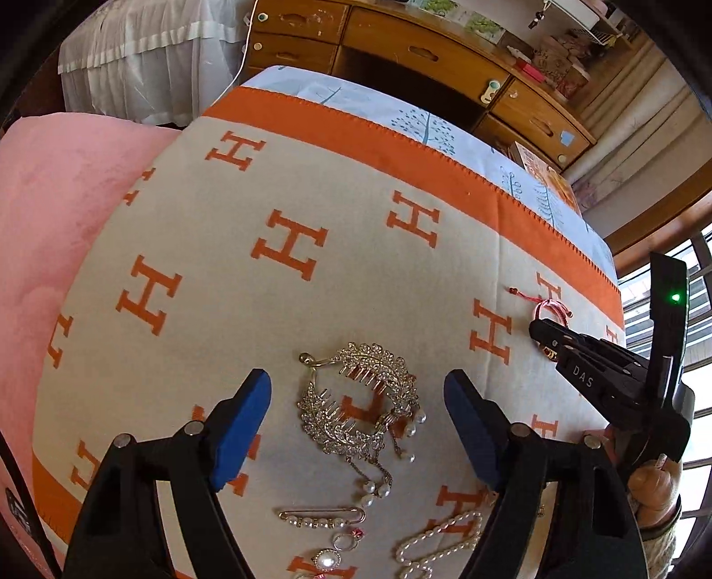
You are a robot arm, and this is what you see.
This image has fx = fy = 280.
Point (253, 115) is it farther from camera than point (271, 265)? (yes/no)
Yes
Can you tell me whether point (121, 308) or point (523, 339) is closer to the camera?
Point (121, 308)
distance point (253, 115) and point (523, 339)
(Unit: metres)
0.347m
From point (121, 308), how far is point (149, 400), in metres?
0.069m
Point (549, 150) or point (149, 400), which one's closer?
Point (149, 400)
